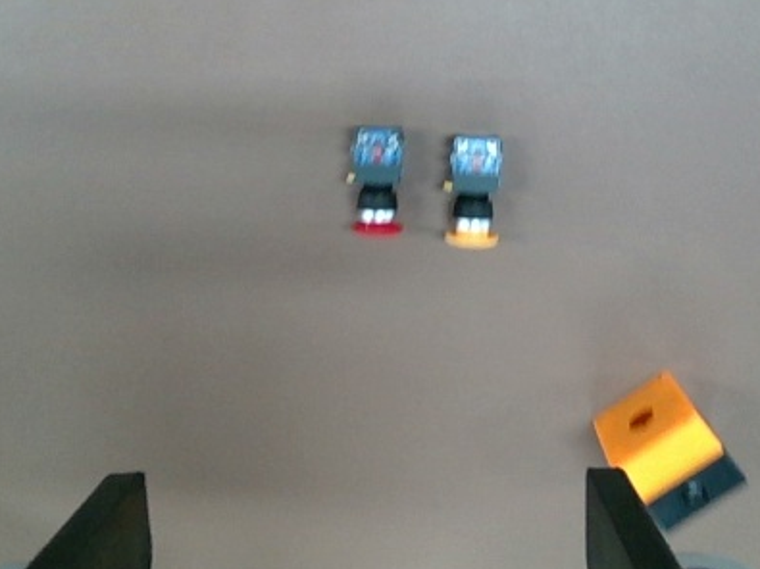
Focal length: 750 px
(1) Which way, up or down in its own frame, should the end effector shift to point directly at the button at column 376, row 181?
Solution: Up.
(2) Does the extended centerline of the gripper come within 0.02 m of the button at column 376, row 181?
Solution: No.
